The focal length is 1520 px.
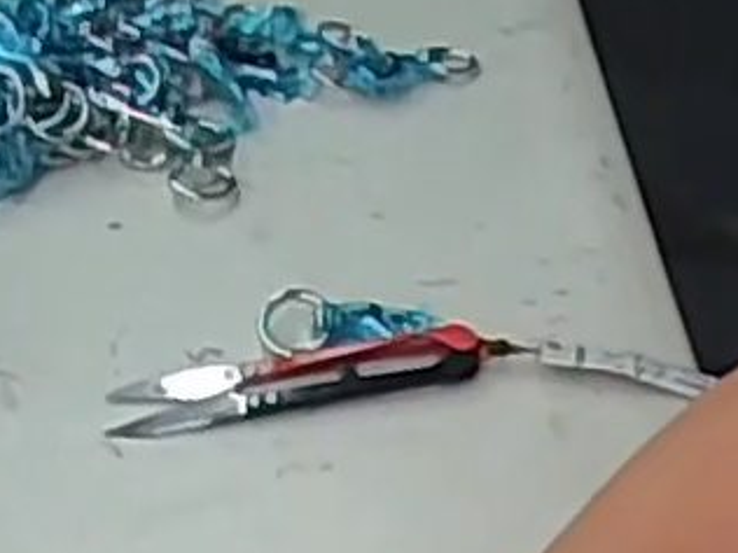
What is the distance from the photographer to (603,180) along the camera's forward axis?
510mm

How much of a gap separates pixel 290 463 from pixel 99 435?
0.06 metres

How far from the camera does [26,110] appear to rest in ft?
1.75

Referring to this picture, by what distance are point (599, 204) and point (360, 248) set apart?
0.08 m

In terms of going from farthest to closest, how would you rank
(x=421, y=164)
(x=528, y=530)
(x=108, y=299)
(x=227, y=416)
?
(x=421, y=164) > (x=108, y=299) > (x=227, y=416) > (x=528, y=530)

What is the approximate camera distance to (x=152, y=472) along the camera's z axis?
0.41m

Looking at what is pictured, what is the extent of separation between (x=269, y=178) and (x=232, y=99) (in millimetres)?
49

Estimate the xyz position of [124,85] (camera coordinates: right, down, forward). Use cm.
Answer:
(-8.7, -6.8, 54.6)

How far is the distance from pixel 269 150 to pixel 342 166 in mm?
26

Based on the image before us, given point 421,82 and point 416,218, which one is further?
point 421,82

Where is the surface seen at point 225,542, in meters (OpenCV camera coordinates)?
(-0.037, 0.069, 0.390)

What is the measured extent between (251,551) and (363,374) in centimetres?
6.8

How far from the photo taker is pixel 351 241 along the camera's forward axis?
1.623 ft

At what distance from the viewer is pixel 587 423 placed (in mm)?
415

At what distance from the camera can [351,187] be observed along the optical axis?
521 millimetres

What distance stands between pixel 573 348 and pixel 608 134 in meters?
0.12

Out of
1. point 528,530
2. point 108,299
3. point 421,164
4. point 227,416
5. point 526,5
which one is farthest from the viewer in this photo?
point 526,5

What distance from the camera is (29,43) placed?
54.2 cm

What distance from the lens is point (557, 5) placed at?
2.008 feet

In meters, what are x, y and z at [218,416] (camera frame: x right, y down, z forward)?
(-0.042, 0.039, 0.426)

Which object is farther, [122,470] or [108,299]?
[108,299]

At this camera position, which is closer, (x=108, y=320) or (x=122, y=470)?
(x=122, y=470)

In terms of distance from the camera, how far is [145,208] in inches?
20.09
